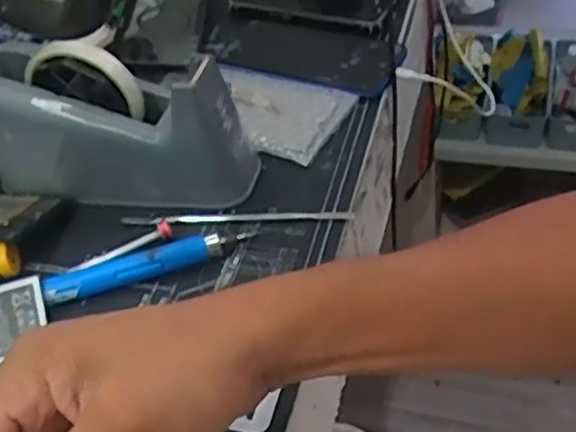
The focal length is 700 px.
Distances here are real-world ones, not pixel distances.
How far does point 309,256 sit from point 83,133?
0.594 feet

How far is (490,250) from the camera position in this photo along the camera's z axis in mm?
317

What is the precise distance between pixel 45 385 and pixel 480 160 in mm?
1087

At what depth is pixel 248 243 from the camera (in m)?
0.483

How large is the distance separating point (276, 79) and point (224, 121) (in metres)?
0.135

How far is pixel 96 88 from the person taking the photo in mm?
490

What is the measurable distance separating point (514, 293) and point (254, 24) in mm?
433

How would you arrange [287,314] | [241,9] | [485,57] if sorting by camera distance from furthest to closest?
[485,57] → [241,9] → [287,314]

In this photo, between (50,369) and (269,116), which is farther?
(269,116)

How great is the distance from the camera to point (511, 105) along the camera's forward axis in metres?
1.186

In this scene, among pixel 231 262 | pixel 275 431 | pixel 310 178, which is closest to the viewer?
pixel 275 431

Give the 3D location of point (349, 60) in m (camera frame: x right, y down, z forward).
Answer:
(0.053, -0.134, 0.604)

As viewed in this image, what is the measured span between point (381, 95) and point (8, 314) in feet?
1.094

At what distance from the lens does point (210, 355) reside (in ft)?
0.875

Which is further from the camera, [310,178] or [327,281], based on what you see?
[310,178]

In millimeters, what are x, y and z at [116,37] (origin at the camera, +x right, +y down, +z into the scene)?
(-158, -164, 643)

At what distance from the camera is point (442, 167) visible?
131.8cm

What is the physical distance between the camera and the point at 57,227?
525 millimetres

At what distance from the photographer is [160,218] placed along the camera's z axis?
0.503 meters

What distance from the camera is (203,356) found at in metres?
0.265

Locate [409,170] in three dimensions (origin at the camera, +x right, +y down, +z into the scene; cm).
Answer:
(16.0, -5.9, 91.7)

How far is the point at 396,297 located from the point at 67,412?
0.456ft

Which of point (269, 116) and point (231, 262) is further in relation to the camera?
point (269, 116)
